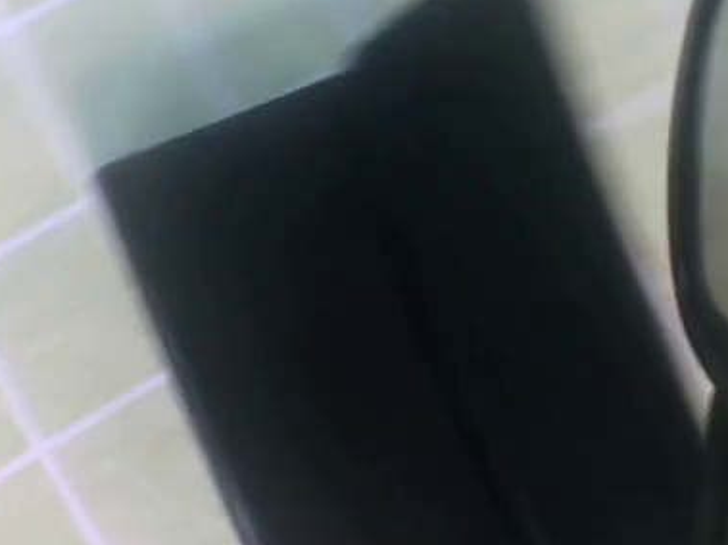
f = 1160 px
Between the spot at (371, 119) and the spot at (306, 340), how far is it in cm? Return JSON. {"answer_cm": 6.0}
More than 70cm between the camera and the spot at (506, 536)? Return JSON. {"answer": false}
Using depth, how far is the spot at (362, 6) from the spot at (298, 56) in cm? Return JSON. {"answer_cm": 2.2}
